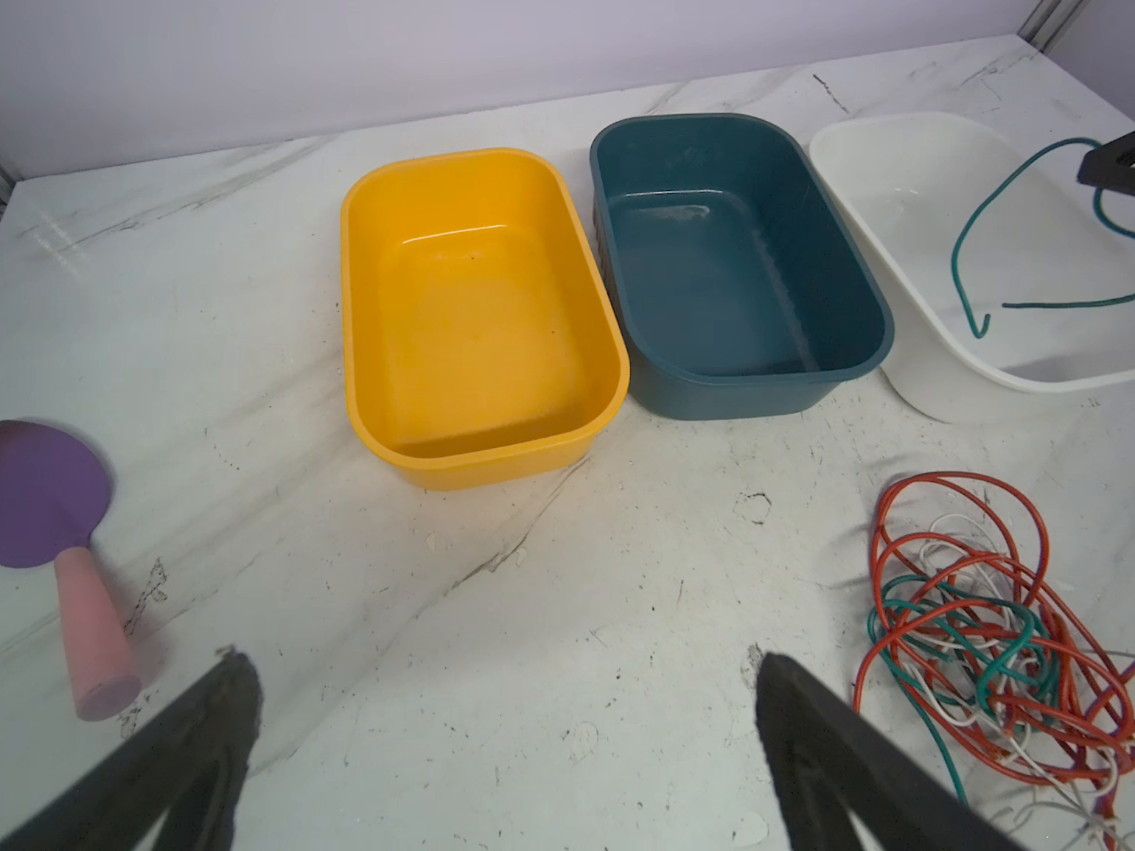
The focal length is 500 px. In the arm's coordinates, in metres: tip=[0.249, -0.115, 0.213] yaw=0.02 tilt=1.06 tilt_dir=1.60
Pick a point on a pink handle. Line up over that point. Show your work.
Pink handle: at (105, 680)
Going straight down, the gripper lands at: (517, 734)
Error right in the picture ≈ -0.197 m
Error up in the picture ≈ 0.021 m
Picture right, in the arm's axes = (cos(yaw), sin(yaw)) = (cos(0.02), sin(0.02)) = (1.000, 0.020)
Picture up, in the arm's axes = (-sin(yaw), cos(yaw)) = (-0.020, 1.000)
Move = error right × picture right + error up × picture up = -0.197 × (1.000, 0.020) + 0.021 × (-0.020, 1.000) = (-0.197, 0.017) m
New position = tip + move = (0.249, -0.115) + (-0.197, 0.017) = (0.052, -0.098) m
Length of the move = √((-0.197)² + 0.017²) = 0.198 m
Already lined up (within 0.02 m)? 0.198 ≥ 0.02, so no
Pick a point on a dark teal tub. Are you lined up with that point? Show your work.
Dark teal tub: at (749, 303)
Going straight down, the gripper lands at: (517, 734)
Error right in the picture ≈ 0.186 m
Error up in the picture ≈ 0.265 m
Picture right, in the arm's axes = (cos(yaw), sin(yaw)) = (cos(0.02), sin(0.02)) = (1.000, 0.020)
Picture up, in the arm's axes = (-sin(yaw), cos(yaw)) = (-0.020, 1.000)
Move = error right × picture right + error up × picture up = 0.186 × (1.000, 0.020) + 0.265 × (-0.020, 1.000) = (0.181, 0.269) m
New position = tip + move = (0.249, -0.115) + (0.181, 0.269) = (0.430, 0.154) m
Length of the move = √(0.181² + 0.269²) = 0.324 m
Lined up (within 0.02 m)? 0.324 ≥ 0.02, so no
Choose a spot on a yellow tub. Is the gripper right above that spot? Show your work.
Yellow tub: at (483, 345)
Going straight down, the gripper lands at: (517, 734)
Error right in the picture ≈ -0.021 m
Error up in the picture ≈ 0.229 m
Picture right, in the arm's axes = (cos(yaw), sin(yaw)) = (cos(0.02), sin(0.02)) = (1.000, 0.020)
Picture up, in the arm's axes = (-sin(yaw), cos(yaw)) = (-0.020, 1.000)
Move = error right × picture right + error up × picture up = -0.021 × (1.000, 0.020) + 0.229 × (-0.020, 1.000) = (-0.026, 0.229) m
New position = tip + move = (0.249, -0.115) + (-0.026, 0.229) = (0.223, 0.114) m
Length of the move = √((-0.026)² + 0.229²) = 0.230 m
Lined up (within 0.02 m)? 0.230 ≥ 0.02, so no
